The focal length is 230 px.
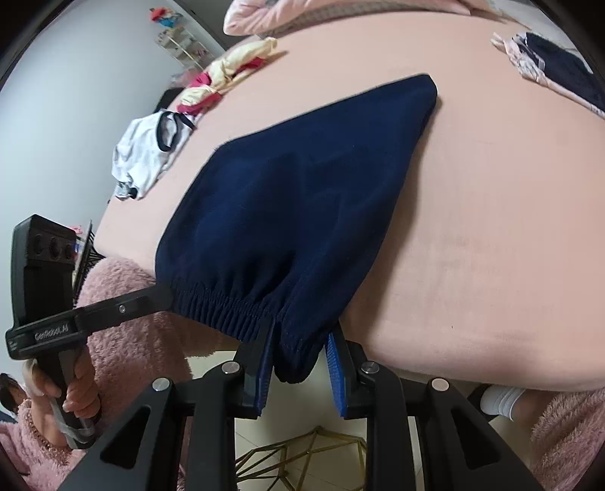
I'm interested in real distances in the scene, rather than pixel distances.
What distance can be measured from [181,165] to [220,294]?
359mm

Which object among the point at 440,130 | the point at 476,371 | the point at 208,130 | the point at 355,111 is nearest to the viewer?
the point at 476,371

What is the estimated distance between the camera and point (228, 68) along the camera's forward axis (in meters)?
0.43

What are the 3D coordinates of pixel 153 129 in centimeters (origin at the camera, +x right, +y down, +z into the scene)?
(-33.7, -29.7, 38.6)

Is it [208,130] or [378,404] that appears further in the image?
[208,130]

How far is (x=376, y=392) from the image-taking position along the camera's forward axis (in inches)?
2.46

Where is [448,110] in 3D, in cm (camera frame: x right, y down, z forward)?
(14.2, -14.6, 15.7)

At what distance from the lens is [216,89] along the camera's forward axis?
1.441 feet

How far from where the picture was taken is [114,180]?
1.45 meters

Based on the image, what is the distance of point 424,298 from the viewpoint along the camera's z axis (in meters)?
0.12

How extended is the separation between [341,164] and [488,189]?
11.4 cm

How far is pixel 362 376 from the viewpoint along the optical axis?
2.84 inches

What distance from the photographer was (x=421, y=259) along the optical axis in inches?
5.18

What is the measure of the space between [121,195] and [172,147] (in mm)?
280

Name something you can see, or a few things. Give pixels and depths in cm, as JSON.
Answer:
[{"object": "trousers", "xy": [303, 189], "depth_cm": 16.3}, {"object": "bed", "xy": [492, 226], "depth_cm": 11.3}]

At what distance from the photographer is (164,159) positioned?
405 mm

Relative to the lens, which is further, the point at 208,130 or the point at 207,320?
the point at 208,130

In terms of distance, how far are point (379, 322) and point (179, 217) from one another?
19.4 centimetres
